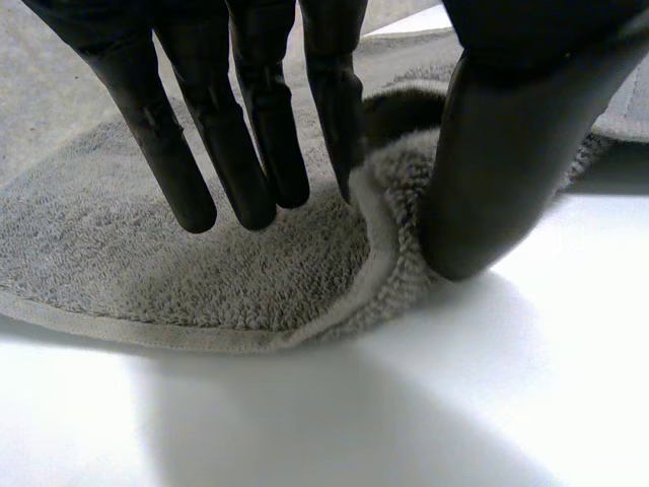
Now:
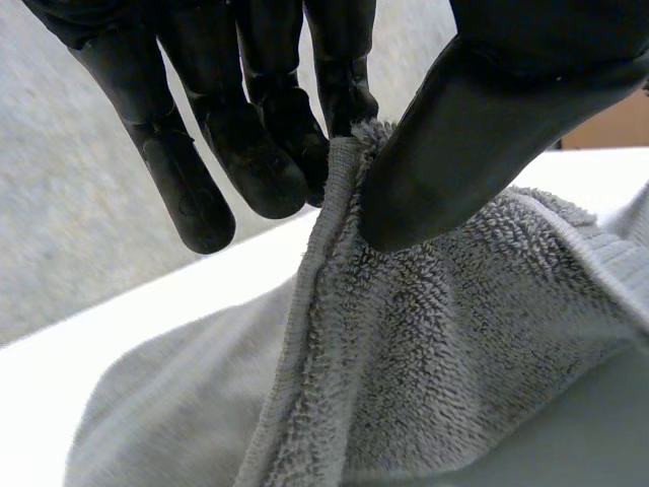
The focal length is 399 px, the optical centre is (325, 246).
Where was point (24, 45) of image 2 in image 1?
out of view
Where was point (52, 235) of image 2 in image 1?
out of view
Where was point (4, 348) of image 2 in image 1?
out of view
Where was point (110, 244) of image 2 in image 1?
[39, 93]
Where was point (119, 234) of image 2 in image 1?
[50, 81]
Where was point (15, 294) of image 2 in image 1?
out of view
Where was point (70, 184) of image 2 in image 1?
out of view
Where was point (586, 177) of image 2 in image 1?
out of view
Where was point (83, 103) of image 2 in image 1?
out of view
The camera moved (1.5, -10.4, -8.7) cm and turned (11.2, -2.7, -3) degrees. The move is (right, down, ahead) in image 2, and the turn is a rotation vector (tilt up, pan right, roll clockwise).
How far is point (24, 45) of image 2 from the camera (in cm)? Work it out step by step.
Match in image 1: out of view, so can't triangulate
Depth by eye ~ 53.3 cm
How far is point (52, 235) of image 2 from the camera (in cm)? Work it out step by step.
Match in image 1: out of view, so can't triangulate
Depth by eye ~ 58.2 cm
